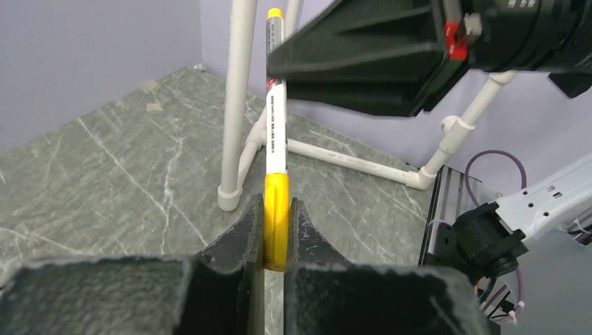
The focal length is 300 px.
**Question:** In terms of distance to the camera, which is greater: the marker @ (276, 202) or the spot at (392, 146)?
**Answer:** spot at (392, 146)

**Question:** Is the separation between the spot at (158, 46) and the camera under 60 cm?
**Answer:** no

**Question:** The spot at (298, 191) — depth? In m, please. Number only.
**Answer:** 0.579

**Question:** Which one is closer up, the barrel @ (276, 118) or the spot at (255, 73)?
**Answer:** barrel @ (276, 118)

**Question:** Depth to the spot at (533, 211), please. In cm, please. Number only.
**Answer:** 38.1

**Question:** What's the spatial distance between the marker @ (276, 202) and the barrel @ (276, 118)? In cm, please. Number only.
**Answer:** 4.1

